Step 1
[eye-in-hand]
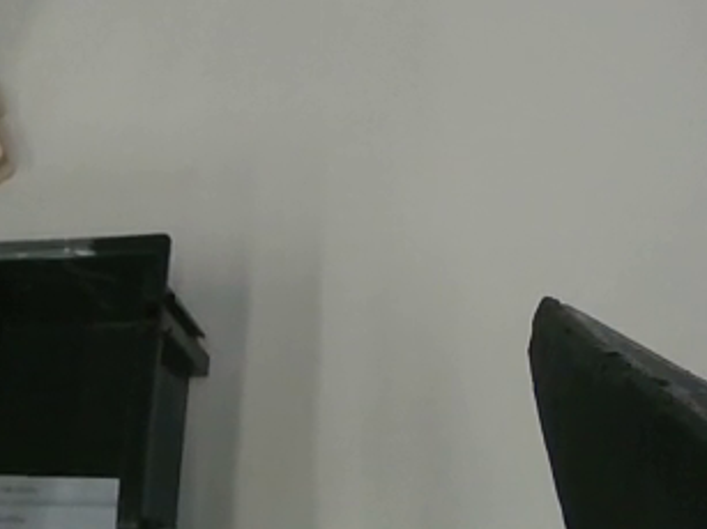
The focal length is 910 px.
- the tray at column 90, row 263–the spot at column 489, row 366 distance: 182 mm
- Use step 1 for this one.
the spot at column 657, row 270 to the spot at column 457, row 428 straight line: 118 mm
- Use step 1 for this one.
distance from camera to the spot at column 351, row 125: 478 mm
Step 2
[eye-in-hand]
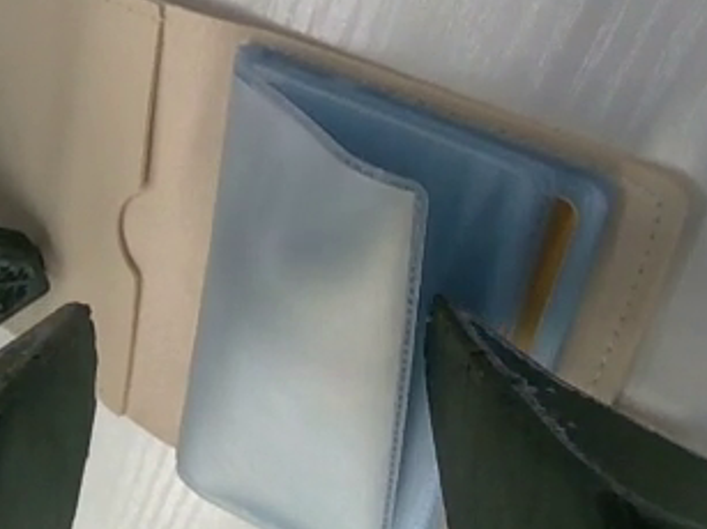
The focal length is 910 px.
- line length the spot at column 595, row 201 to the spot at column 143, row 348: 116 mm
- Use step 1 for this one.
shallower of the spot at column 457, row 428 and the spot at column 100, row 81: The spot at column 457, row 428
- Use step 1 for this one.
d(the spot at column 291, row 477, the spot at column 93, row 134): 224 mm
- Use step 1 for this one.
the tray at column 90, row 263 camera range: 382 mm
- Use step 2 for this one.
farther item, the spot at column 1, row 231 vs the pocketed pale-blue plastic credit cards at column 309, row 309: The spot at column 1, row 231
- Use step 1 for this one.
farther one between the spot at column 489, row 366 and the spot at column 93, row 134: The spot at column 93, row 134
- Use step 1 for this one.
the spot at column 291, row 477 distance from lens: 404 mm
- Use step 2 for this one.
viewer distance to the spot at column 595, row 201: 143 mm
